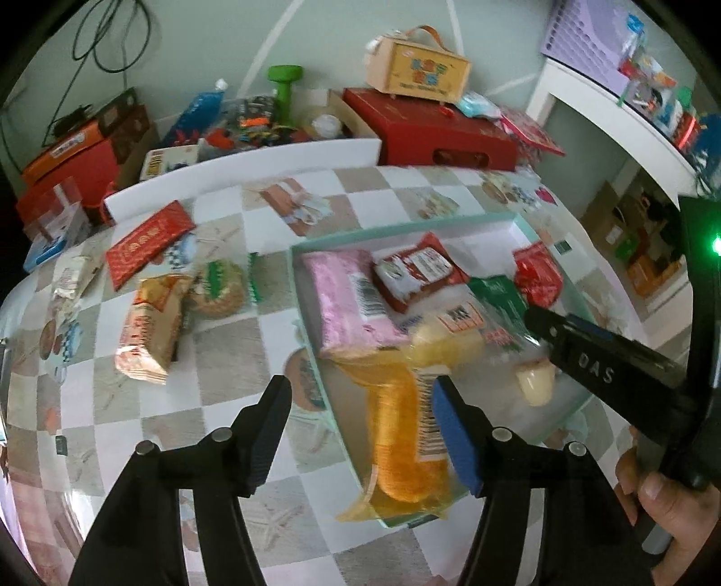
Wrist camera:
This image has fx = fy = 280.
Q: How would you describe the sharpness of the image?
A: Slightly soft and grainy
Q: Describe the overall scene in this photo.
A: A black gripper reaches over a table with a checkered cloth, where wrapped packages lie in a shallow tray and a few more sit to its left. Boxes and assorted clutter line the back of the table, and a hand is visible at the right edge.
Q: Measured from the camera, is the spot at (335, 186) farther than the spot at (218, 294)? (Y/N)
A: Y.
Q: Is the spot at (539, 325) out past 80 mm from the camera? (Y/N)
A: Y.
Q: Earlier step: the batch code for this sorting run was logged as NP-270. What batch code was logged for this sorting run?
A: The logged batch code was NP-270.
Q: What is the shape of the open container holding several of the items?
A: It is roughly rectangular.
